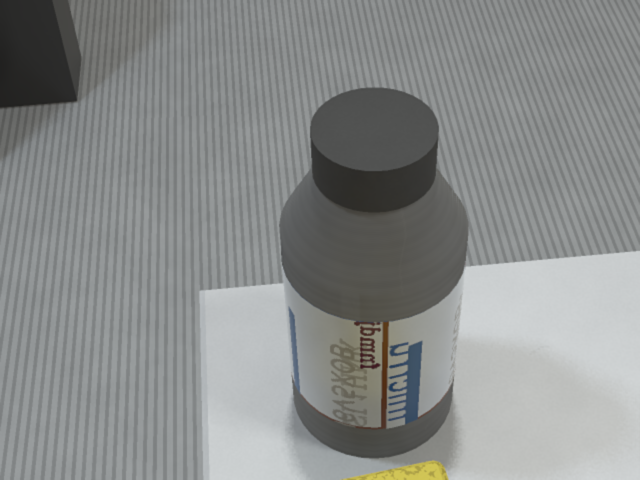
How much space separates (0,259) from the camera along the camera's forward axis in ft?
4.492

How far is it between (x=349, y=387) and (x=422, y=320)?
3.1 cm

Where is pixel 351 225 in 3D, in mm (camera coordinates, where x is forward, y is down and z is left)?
(251, -3, -7)

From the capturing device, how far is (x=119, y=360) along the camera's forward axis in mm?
1251

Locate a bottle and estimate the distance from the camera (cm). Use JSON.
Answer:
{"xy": [373, 276], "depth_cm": 25.4}

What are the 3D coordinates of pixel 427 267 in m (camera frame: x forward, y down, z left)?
(0.256, 0.007, -0.026)

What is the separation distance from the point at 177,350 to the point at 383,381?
1.000 m

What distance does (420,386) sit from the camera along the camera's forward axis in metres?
0.287

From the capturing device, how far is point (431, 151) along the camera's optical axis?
0.800ft

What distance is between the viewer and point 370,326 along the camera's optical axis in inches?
10.39

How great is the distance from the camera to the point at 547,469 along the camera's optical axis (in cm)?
30.3

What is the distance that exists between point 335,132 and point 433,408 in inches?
3.69

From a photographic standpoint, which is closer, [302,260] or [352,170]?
[352,170]

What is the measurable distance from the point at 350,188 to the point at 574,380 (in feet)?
0.391

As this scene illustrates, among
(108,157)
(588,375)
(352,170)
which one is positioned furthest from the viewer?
(108,157)

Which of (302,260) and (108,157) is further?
(108,157)

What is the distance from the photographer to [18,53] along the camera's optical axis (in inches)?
59.58

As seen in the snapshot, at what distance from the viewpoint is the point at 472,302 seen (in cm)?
34.6
